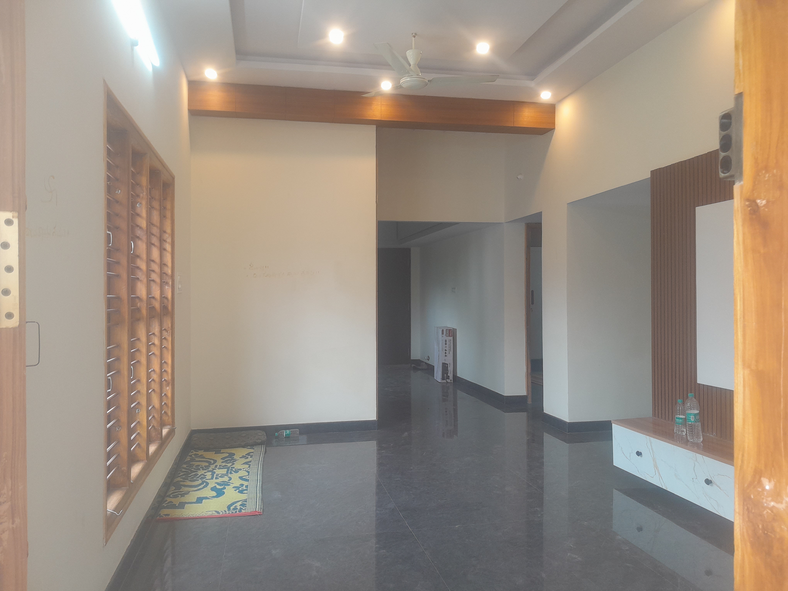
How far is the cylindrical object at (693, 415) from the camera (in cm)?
359.5
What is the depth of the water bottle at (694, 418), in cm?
359.5
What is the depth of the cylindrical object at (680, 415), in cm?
376.4
